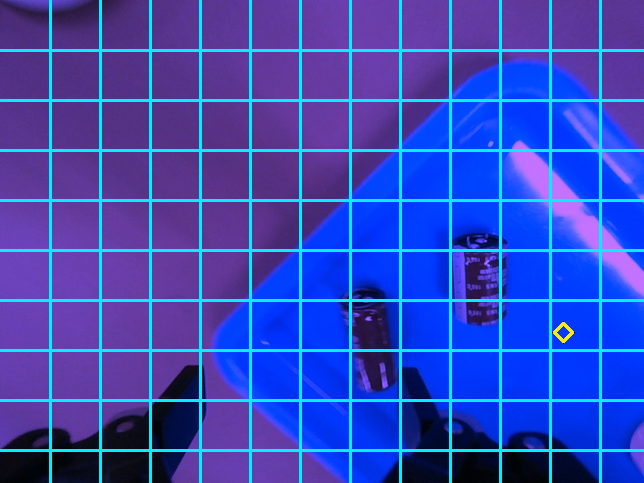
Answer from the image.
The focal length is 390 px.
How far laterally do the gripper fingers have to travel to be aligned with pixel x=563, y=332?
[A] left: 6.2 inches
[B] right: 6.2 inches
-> B
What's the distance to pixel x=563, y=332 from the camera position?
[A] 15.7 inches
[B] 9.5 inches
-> B
